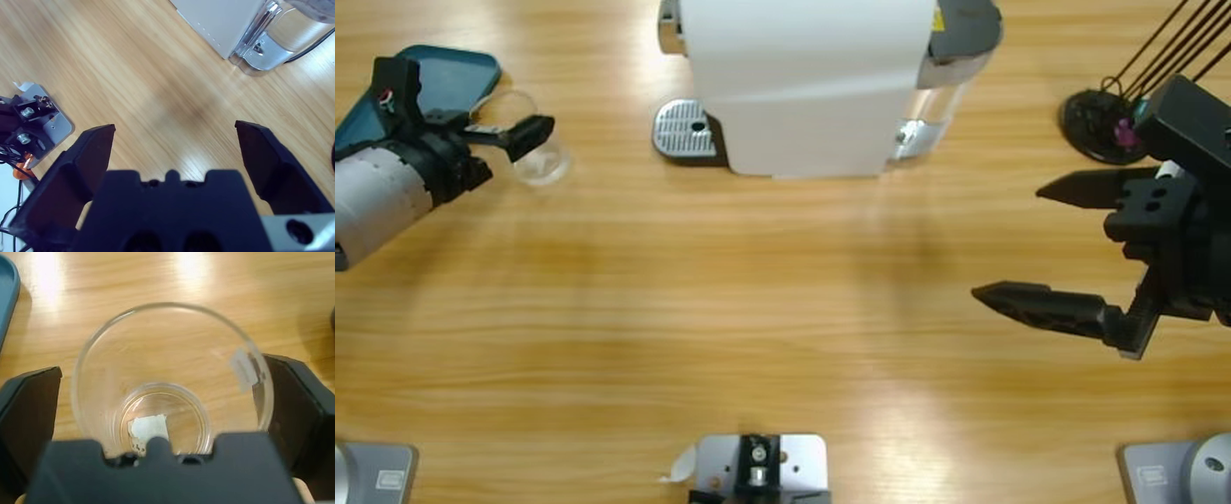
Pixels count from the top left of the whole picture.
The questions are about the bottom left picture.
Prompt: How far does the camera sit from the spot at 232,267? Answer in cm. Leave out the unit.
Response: 24

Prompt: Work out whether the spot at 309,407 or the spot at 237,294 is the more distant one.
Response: spot at 237,294

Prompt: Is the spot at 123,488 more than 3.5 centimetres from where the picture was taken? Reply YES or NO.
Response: YES.

